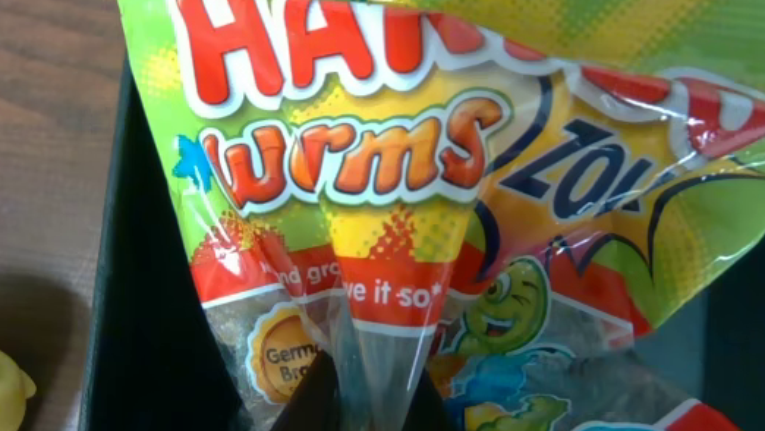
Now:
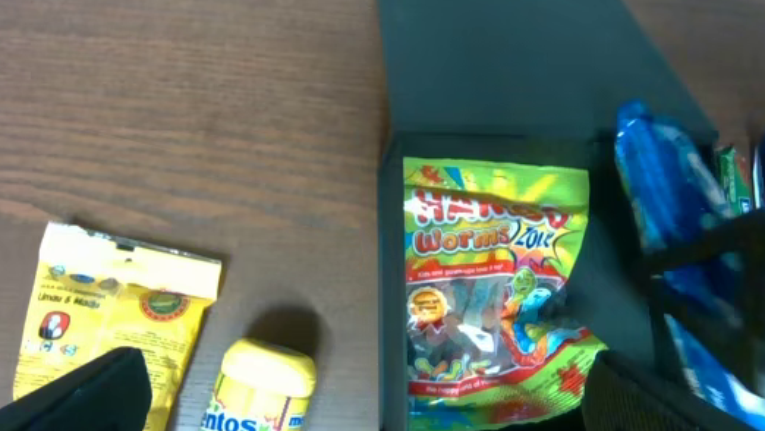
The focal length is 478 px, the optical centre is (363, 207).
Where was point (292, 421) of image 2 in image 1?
out of view
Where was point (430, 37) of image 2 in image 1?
out of view
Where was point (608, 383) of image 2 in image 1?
on the gripper
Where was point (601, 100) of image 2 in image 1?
out of view
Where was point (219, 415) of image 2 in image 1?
out of view
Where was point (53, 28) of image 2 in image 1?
out of view
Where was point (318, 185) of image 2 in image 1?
[102, 51]
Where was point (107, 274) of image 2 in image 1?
out of view
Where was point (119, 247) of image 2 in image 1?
out of view
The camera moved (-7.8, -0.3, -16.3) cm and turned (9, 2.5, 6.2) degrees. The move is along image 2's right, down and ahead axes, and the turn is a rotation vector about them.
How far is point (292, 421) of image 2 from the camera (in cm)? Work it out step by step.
In image 1: out of view, so can't triangulate
Estimated depth ≈ 26.3 cm
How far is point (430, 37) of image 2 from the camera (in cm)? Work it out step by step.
In image 1: out of view, so can't triangulate
Estimated depth ≈ 32.7 cm
